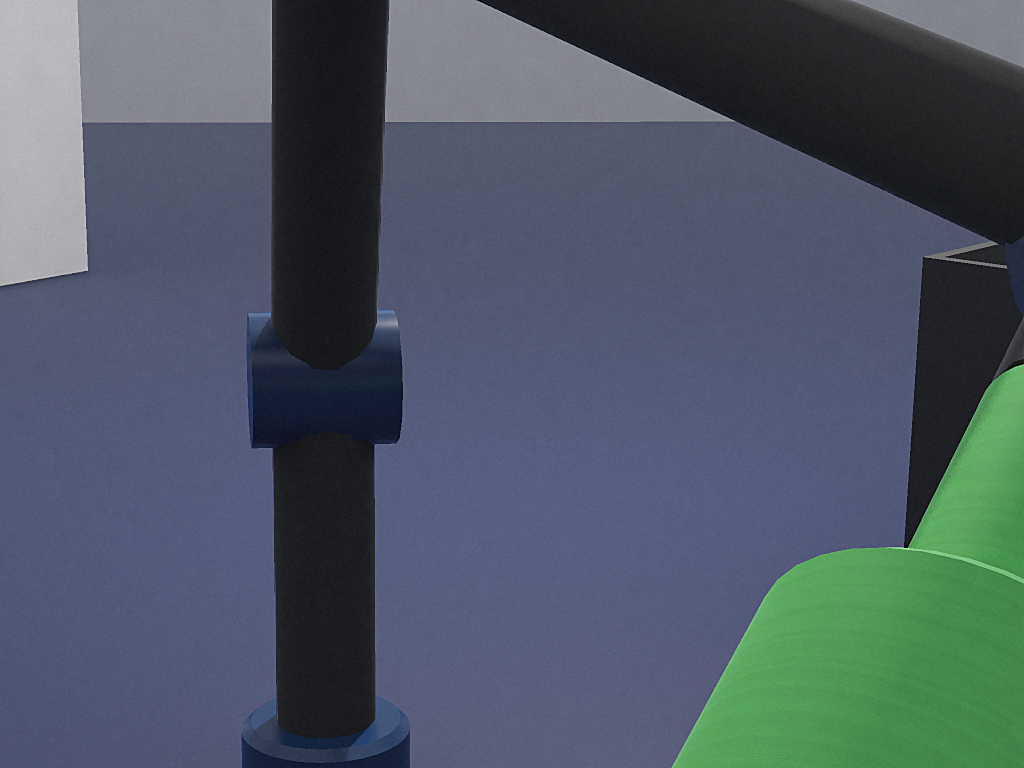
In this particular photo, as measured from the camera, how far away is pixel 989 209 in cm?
45.1

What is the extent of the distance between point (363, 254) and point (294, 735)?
0.206 metres

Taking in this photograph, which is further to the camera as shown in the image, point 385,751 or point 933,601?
point 385,751

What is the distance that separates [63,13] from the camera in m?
1.914

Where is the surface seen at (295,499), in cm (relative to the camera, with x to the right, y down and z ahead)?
(-8.6, 4.6, 75.3)

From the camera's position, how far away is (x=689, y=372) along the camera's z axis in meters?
1.582

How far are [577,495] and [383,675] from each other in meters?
0.327

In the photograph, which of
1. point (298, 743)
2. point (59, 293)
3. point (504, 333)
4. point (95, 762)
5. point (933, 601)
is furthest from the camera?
point (59, 293)

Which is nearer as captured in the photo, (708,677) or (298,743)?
(298,743)

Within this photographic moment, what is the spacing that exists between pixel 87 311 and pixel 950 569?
5.090ft

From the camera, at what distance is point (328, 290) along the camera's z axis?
0.715 m

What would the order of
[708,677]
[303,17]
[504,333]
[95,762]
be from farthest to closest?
[504,333], [708,677], [95,762], [303,17]

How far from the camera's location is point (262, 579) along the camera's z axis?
1.066 meters

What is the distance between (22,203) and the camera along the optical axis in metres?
1.908

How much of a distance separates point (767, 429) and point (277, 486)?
0.704 m

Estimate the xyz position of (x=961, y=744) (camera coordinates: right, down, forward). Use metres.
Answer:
(0.071, 0.057, 0.300)

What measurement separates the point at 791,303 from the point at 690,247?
0.343 metres

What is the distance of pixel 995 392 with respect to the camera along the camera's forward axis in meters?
0.388

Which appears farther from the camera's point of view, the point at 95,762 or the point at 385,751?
the point at 95,762

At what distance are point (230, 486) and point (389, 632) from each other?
11.32 inches

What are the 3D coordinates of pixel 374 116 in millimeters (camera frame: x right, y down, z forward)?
(-50, -97, 686)

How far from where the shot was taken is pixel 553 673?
0.937m

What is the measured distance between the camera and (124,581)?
1060 mm
